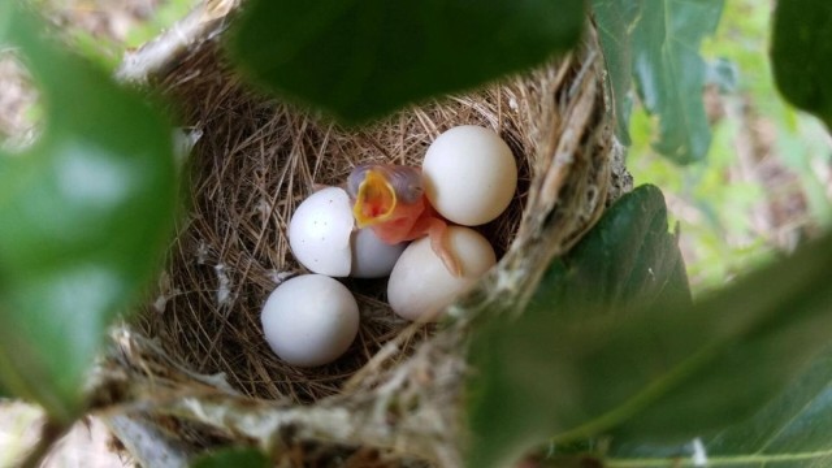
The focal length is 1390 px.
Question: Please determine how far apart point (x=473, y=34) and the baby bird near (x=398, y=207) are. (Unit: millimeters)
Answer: My estimate is 82 millimeters.

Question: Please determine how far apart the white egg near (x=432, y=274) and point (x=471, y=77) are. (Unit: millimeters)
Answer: My estimate is 83 millimeters.

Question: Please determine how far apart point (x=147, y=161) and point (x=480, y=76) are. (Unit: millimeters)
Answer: My estimate is 30 millimeters.

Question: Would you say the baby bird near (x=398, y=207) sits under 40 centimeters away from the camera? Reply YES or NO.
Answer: YES

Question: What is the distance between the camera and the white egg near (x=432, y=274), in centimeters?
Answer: The depth is 20.1 centimeters.

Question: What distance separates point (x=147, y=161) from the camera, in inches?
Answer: 4.2 inches or so.

